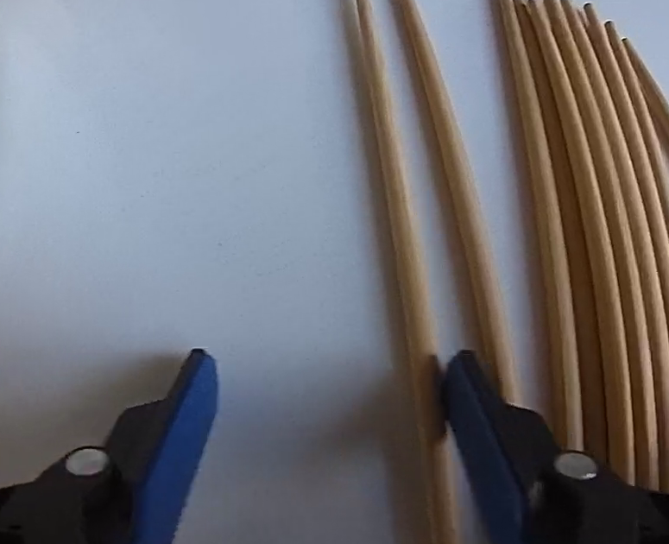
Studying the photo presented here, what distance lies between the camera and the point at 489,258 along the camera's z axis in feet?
0.440

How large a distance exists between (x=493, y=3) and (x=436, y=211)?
87mm

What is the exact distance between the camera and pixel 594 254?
0.429ft

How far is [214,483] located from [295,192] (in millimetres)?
78

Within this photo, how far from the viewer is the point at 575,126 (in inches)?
5.55

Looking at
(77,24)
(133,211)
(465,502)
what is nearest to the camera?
(465,502)

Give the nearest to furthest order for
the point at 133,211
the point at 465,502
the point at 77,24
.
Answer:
the point at 465,502 → the point at 133,211 → the point at 77,24

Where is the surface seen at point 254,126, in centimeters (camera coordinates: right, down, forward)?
(-2.3, -4.2, 14.8)

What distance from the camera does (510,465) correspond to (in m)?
0.078

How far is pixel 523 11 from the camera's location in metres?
0.160

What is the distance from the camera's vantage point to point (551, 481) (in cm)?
7.4

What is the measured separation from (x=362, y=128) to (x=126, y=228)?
0.072 meters

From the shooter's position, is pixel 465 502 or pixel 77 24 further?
pixel 77 24

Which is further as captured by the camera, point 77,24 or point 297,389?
point 77,24

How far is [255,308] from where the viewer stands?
0.132m

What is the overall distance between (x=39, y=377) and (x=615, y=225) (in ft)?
0.535

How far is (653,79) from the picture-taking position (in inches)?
6.04

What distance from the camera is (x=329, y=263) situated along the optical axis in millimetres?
135

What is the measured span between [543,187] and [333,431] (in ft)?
0.283

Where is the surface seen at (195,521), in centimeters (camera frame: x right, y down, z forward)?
(-3.3, 6.1, 11.5)

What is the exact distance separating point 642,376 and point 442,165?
0.264 feet

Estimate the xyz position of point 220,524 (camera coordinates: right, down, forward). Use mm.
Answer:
(-27, 61, 115)

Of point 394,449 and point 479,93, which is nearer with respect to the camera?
point 394,449
